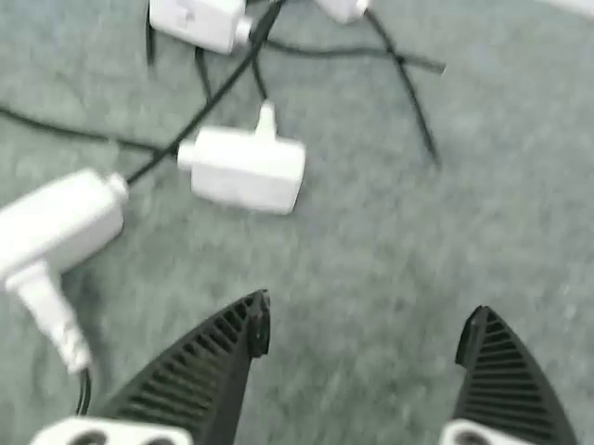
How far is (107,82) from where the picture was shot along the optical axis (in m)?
0.214

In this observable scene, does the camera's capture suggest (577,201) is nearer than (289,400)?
No

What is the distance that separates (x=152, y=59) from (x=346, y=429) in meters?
0.207

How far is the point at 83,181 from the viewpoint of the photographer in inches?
6.57

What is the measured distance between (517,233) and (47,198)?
22.9cm

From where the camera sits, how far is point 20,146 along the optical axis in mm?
186

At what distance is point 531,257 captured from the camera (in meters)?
0.229

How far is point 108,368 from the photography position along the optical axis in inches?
6.03

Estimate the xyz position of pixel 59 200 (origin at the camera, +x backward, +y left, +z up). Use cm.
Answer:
(-16.0, 9.4, 0.9)

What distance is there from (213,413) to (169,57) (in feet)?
0.679

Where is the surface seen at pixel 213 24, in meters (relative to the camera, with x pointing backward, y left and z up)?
(-0.230, 0.051, 0.109)

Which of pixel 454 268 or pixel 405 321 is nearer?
pixel 405 321

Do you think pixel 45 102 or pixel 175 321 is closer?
pixel 175 321

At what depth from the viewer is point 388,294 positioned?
0.196 meters

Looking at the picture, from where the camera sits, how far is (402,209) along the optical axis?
22.2 centimetres

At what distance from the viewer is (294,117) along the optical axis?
234 millimetres

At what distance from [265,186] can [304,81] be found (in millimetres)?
95

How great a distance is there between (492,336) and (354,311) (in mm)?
89

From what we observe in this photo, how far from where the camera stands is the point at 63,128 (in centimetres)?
19.4

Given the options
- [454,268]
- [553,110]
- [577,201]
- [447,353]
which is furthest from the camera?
[553,110]

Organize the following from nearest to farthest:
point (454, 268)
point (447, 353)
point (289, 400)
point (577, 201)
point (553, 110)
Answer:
point (289, 400) → point (447, 353) → point (454, 268) → point (577, 201) → point (553, 110)

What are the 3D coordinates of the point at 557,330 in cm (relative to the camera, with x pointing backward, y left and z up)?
(-21.1, -12.6, -5.4)

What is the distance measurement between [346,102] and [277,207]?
0.298ft
